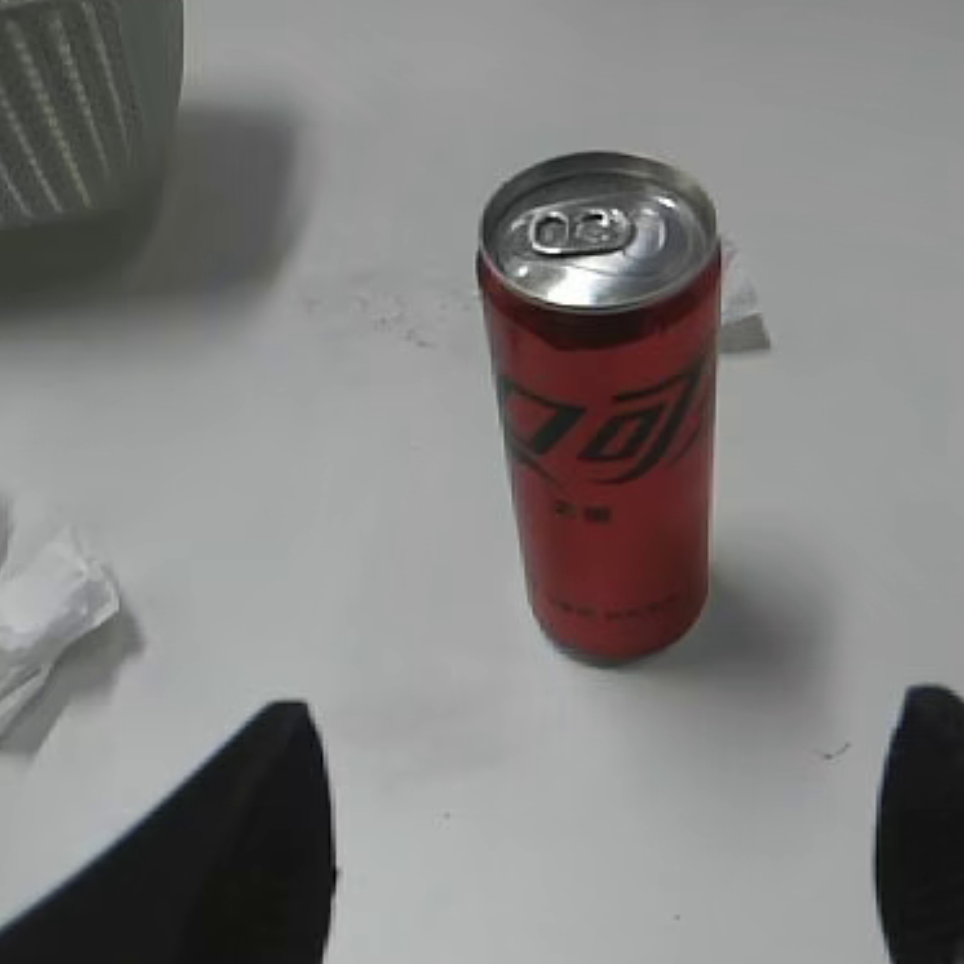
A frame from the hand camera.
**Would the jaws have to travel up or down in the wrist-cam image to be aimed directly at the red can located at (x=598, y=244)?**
Up.

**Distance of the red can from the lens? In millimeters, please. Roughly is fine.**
281 millimeters.

